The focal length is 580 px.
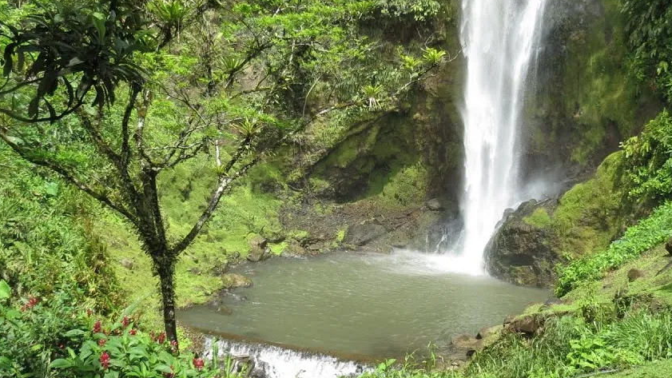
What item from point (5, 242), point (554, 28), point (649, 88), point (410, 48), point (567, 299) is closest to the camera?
point (5, 242)

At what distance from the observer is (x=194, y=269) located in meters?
15.4

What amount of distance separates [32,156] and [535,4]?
55.1ft

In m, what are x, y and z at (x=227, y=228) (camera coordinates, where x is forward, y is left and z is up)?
(20.45, 3.80, -1.38)

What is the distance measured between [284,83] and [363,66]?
14.3 m

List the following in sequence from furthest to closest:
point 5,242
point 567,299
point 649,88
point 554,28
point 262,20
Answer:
point 554,28
point 649,88
point 567,299
point 5,242
point 262,20

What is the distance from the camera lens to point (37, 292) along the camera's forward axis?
654cm

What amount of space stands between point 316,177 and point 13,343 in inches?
803

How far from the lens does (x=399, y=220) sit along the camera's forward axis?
22.1 metres

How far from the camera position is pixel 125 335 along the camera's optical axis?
429 centimetres

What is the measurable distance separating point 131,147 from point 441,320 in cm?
785

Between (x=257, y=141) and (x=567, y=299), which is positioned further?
(x=567, y=299)

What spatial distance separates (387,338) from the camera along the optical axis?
10784mm

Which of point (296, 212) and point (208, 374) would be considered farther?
point (296, 212)

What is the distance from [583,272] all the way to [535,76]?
32.1 feet

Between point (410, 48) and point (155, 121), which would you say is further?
point (410, 48)

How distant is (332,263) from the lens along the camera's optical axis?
18144mm

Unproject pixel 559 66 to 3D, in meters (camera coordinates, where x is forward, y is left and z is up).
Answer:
(17.71, -6.94, 3.78)

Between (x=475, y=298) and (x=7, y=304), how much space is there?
10.3m

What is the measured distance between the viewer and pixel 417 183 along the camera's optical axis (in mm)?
23105

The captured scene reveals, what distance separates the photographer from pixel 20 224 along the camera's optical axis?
7.42 m

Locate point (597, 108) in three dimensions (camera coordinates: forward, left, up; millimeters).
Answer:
(16146, -7419, 2289)

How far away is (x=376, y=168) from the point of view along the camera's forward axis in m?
24.0
